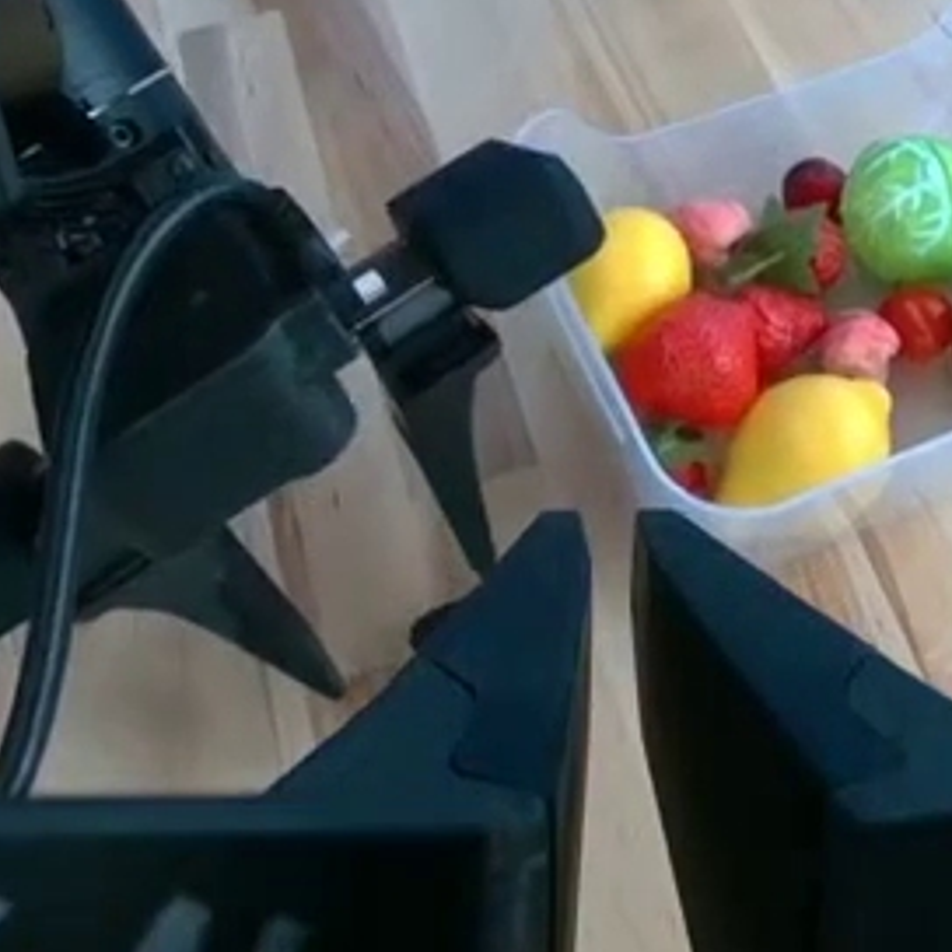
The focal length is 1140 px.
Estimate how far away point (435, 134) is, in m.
0.442
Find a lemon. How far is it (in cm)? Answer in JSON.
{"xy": [635, 278], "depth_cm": 36.3}
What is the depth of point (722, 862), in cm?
7.6
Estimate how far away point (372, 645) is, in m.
0.342
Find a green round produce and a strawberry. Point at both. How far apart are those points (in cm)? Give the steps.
Green round produce: pixel (922, 190), depth ≈ 36.4 cm
Strawberry: pixel (687, 365), depth ≈ 35.3 cm
Offset across the image ≈ 9.5 cm
Depth offset = 36.4 - 35.3 = 1.1 cm
Total distance = √(offset across the image² + depth offset²) = √(9.5² + 1.1²) = 9.6 cm
